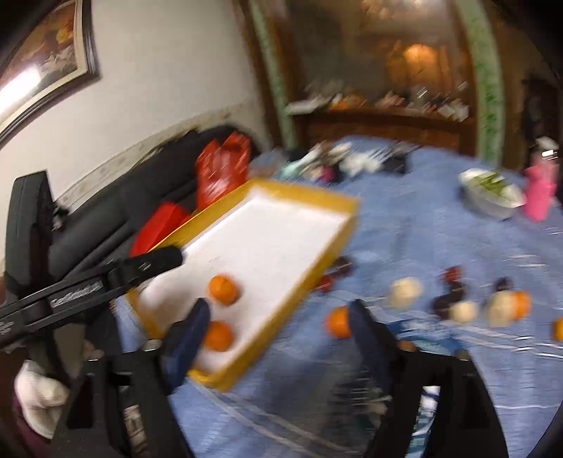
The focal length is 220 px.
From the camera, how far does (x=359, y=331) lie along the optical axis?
9.0 centimetres

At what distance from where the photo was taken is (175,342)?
7.6 centimetres

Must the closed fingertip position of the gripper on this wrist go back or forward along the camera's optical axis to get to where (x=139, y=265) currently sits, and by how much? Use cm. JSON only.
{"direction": "back", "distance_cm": 2.0}

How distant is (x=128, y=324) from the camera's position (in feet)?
0.835

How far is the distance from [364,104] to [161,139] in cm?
131.4

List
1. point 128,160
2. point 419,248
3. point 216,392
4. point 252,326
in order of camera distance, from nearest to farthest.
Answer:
point 216,392 → point 252,326 → point 419,248 → point 128,160

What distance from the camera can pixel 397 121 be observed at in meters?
0.925

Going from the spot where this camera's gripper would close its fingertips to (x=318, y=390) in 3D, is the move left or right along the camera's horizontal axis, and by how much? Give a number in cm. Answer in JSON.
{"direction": "right", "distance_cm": 3.5}

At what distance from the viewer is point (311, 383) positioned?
0.164 meters

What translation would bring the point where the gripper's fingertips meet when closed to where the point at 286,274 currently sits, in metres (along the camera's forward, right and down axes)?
(0.148, 0.010, 0.003)

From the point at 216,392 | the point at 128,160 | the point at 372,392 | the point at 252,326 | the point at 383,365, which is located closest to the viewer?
the point at 383,365

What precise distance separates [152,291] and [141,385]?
0.910ft

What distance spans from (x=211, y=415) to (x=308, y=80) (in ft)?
5.887

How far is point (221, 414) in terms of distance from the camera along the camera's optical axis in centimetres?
15.1

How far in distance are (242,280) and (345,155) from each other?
0.358 meters

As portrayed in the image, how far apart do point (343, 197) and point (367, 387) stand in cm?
26.9

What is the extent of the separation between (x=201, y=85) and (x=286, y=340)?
5.624 feet

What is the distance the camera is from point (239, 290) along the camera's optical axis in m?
0.269

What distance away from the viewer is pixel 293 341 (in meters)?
0.205

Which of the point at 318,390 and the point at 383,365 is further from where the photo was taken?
the point at 318,390

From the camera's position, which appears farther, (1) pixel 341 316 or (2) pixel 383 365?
(1) pixel 341 316

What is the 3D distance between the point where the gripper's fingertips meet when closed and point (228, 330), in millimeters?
99

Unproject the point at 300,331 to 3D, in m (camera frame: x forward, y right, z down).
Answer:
(0.212, 0.023, 0.092)

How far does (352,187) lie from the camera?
1.401 ft

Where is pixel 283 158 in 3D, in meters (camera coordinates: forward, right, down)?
(1.196, 0.034, -0.495)

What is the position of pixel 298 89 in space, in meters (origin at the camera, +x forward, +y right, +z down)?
(1.284, 0.154, -1.126)

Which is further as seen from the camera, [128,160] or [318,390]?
[128,160]
